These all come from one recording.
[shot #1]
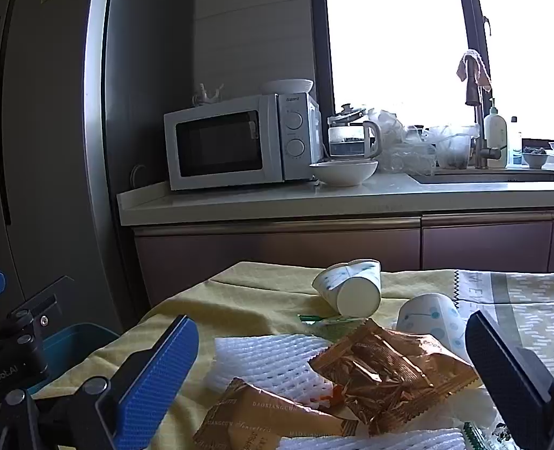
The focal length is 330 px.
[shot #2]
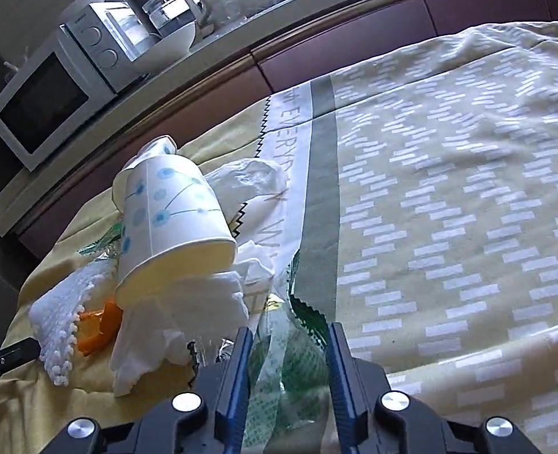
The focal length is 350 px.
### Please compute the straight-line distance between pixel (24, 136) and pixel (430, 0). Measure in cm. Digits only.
103.7

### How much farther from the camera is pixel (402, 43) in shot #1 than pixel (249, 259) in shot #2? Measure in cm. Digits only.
97.7

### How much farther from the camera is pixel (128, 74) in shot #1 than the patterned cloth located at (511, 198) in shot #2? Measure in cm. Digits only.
70.5

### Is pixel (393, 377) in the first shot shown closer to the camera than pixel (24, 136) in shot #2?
yes

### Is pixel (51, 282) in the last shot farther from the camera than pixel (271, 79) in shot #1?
no

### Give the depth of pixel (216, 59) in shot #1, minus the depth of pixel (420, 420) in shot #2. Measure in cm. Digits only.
115.7

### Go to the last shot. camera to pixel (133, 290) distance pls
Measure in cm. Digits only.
17.0

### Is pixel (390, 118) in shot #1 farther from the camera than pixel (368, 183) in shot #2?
yes

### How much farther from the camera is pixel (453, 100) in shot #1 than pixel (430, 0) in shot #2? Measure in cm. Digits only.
64.2

